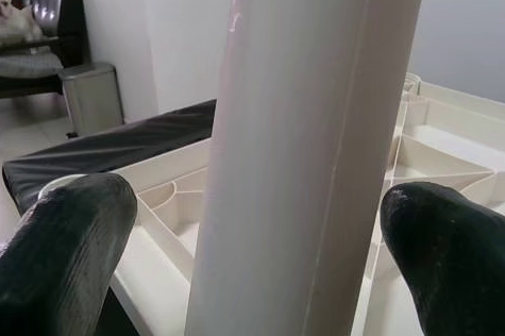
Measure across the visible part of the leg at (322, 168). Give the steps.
Real size: about 3.6 cm
Endpoints: (211, 152), (384, 177)
Size in pixels = sqrt((384 - 211)^2 + (177 - 152)^2) = 175 px
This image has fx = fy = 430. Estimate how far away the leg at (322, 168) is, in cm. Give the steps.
Distance from the camera = focal length * real size / size in pixels = 430 * 3.6 / 175 = 8.8 cm
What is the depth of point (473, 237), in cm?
7.0
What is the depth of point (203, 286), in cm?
9.1
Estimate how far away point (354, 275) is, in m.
0.089
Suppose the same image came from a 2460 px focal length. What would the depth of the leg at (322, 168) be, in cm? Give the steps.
Distance from the camera = focal length * real size / size in pixels = 2460 * 3.6 / 175 = 50.6 cm
